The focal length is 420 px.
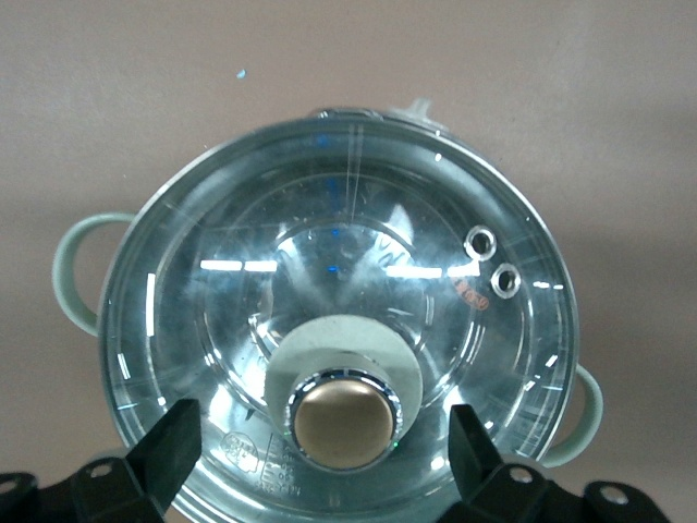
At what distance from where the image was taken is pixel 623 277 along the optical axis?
0.342 m

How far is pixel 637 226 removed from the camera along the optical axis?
1.096ft

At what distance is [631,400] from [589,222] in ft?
0.535

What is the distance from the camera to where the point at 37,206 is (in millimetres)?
325

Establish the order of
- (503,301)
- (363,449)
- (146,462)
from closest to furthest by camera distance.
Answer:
1. (146,462)
2. (363,449)
3. (503,301)

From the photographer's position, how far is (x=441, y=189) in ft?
0.693

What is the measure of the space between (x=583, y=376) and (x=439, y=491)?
0.100 meters

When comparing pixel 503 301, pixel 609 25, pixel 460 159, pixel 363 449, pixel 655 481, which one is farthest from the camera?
pixel 655 481

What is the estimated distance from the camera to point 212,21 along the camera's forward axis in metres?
0.301

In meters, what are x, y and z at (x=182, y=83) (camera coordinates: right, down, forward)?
(-0.125, -0.135, 0.309)

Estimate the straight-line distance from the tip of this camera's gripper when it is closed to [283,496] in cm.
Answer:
10.2

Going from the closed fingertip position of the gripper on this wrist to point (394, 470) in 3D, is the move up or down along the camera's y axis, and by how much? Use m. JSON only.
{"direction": "down", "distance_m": 0.048}

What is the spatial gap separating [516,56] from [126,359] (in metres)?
0.325

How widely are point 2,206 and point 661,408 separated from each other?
0.568 meters

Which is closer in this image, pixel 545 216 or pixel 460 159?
pixel 460 159

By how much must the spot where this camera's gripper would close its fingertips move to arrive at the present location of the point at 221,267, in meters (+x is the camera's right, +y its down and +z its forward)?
(-0.061, -0.062, 0.068)

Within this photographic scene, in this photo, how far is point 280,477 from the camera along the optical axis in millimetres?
237

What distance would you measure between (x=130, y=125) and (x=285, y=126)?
0.191 meters

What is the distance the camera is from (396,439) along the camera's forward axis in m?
0.158

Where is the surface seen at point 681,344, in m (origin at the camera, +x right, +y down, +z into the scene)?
(0.278, 0.066, 0.354)

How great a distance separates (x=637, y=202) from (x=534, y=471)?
0.306 metres

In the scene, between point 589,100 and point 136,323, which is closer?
point 136,323

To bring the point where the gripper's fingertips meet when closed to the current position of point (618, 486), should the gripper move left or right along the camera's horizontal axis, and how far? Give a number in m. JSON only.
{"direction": "right", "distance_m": 0.072}

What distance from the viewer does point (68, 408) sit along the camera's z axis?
0.358 m

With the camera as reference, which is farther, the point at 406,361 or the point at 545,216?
the point at 545,216

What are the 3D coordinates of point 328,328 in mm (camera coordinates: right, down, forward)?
(-9, 25, 169)

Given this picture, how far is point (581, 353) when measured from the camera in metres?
0.354
